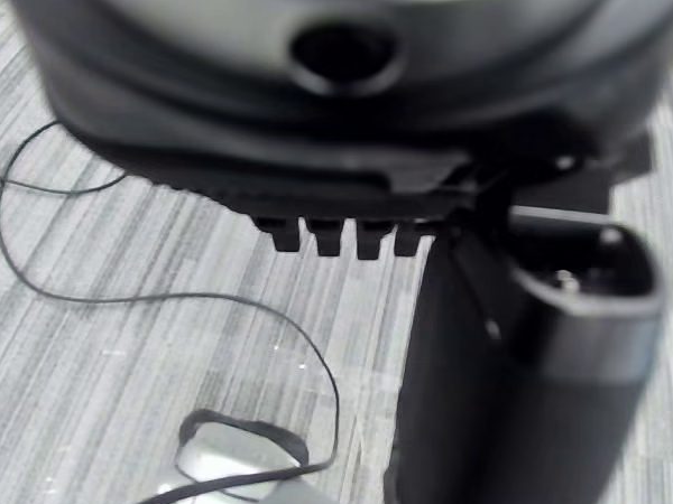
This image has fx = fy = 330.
Measured from the camera, the surface at [128, 323] is 614 mm away.
Judging by eye, the surface at [249, 18] is 40 mm from the camera.
The image puts the surface at [411, 401] at a depth of 56 mm.
The real-world distance between the surface at [249, 18] and the surface at [292, 81] is approximately 8 mm.
